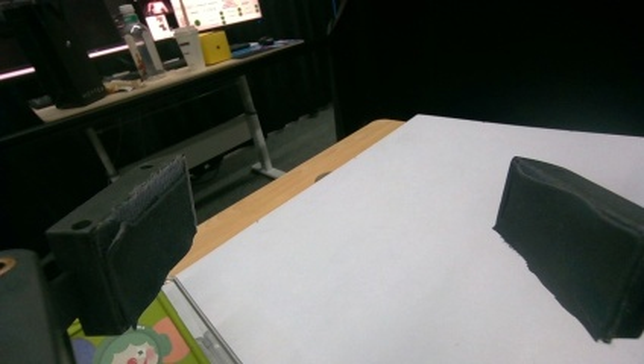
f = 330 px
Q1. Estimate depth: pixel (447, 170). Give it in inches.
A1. around 18 in

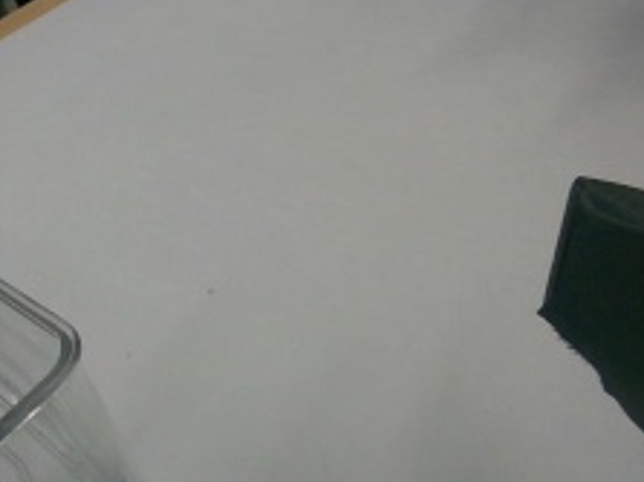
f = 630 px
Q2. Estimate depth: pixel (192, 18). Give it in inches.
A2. around 16 in

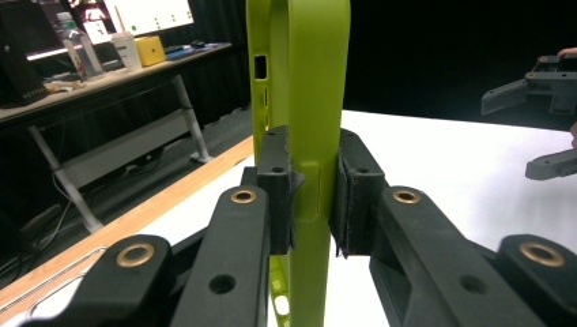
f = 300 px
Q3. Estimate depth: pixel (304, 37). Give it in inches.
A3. around 3 in

